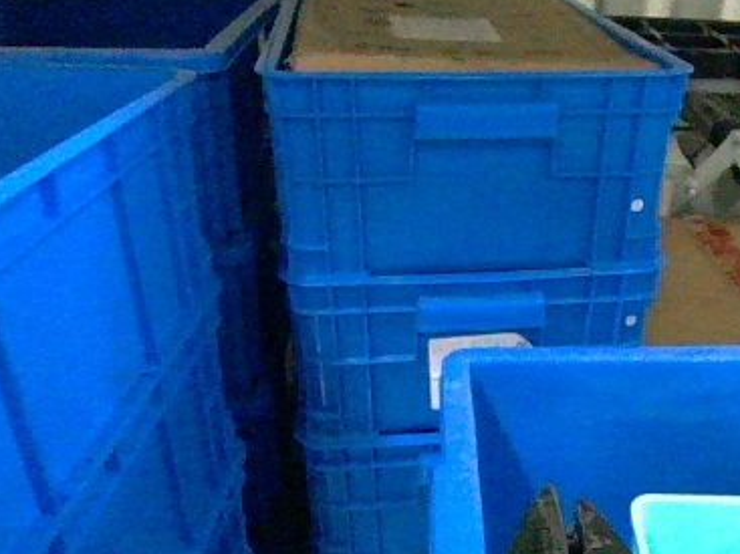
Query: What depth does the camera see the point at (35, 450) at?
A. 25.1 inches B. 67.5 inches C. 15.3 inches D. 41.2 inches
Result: C
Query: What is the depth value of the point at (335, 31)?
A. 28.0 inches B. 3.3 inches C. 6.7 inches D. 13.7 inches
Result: A
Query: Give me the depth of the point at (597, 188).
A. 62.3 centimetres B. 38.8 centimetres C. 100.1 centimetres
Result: A
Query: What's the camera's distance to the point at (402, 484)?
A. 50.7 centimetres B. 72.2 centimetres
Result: B
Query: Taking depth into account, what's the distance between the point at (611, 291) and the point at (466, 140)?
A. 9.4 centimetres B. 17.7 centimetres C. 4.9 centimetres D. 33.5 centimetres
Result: B
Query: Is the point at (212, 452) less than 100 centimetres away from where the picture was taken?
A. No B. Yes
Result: B
